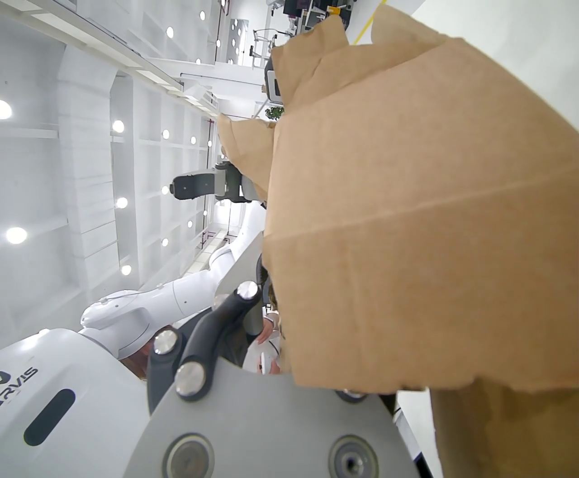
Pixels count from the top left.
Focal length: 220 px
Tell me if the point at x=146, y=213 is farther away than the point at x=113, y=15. yes
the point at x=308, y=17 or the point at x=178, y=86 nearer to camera That's the point at x=308, y=17.
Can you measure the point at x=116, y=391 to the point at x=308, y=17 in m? Close to 3.71 meters.
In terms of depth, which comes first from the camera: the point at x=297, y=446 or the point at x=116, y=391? Looks like the point at x=297, y=446.
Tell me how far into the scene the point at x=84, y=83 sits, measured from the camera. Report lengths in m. It's roughly 3.19 meters from the lens.
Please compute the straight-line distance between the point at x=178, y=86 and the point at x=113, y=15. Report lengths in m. About 1.62 meters, straight-line.
